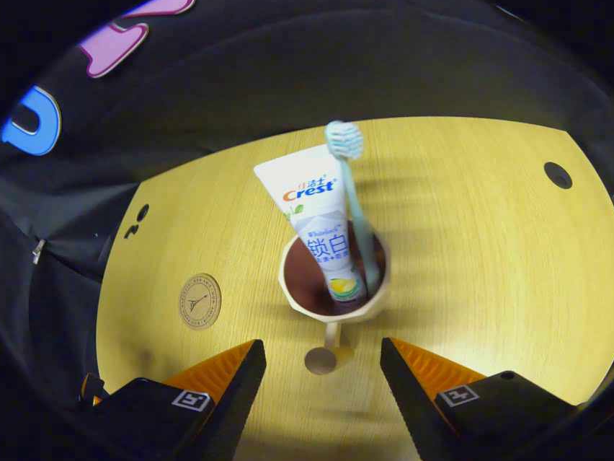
Input: Please determine how far apart the coaster seen at x=199, y=301 and the cup seen at x=304, y=279 are. Give it in centimeters.
Output: 21.5 centimetres
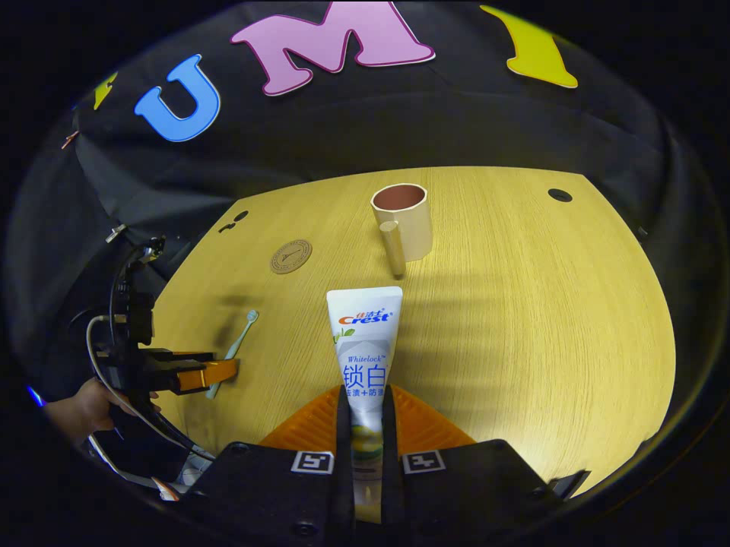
Input: Please determine how far apart the white toothpaste tube seen at x=366, y=334 and the toothbrush seen at x=241, y=334 are. Give it in centimeters.
Output: 31.3 centimetres
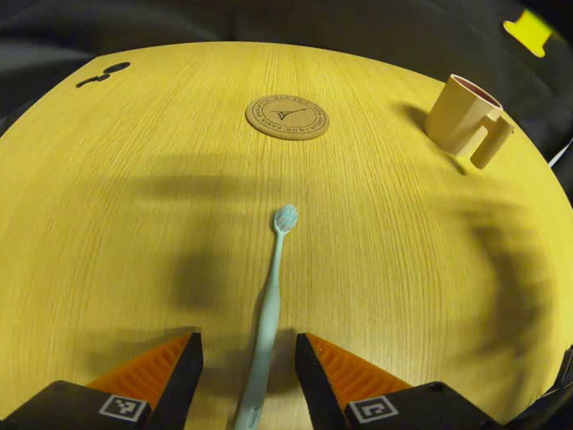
Input: Please determine how far apart the round cork coaster seen at x=286, y=117 and the pale green toothbrush seen at x=268, y=304 are. Give it in centimeters.
Output: 21.1 centimetres
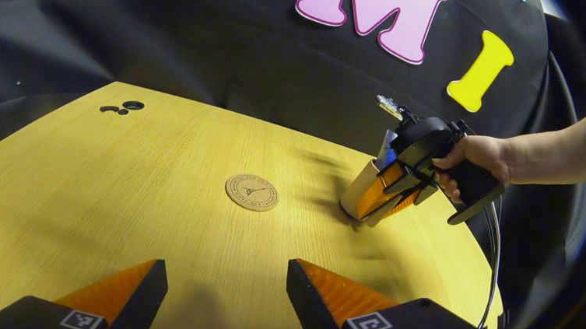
Input: Please determine how far apart the spot at pixel x=398, y=11 and the counter seen at x=83, y=197 are. Give it in centimeters.
Output: 74.7 centimetres
